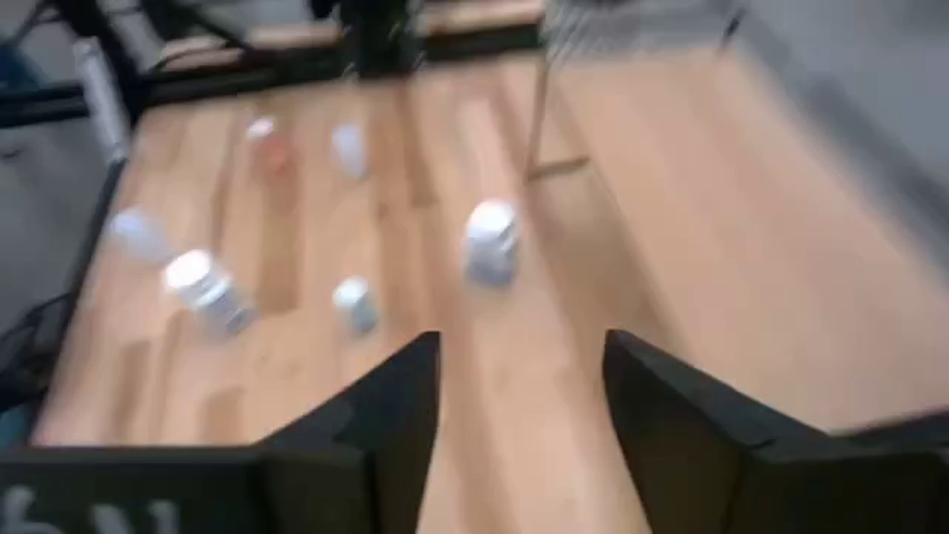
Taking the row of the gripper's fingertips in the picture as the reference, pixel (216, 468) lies below it.
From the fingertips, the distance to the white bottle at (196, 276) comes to 0.412 metres.
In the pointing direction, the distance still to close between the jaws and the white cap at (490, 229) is 0.337 metres.
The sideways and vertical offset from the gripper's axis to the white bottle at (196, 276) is 0.264 metres left and 0.099 metres down.
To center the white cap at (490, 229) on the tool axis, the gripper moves 0.003 metres left and 0.065 metres down.
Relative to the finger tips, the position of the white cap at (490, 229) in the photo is higher.
